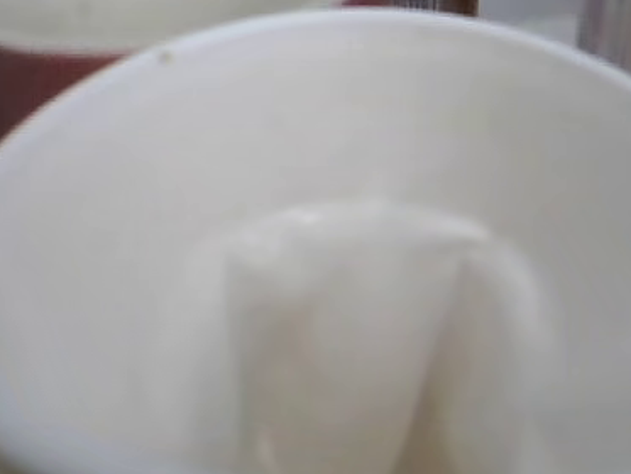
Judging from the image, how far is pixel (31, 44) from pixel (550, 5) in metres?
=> 0.272 meters
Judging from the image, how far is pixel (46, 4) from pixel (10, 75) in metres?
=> 0.054 meters
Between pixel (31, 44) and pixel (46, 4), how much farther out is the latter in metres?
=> 0.050 meters
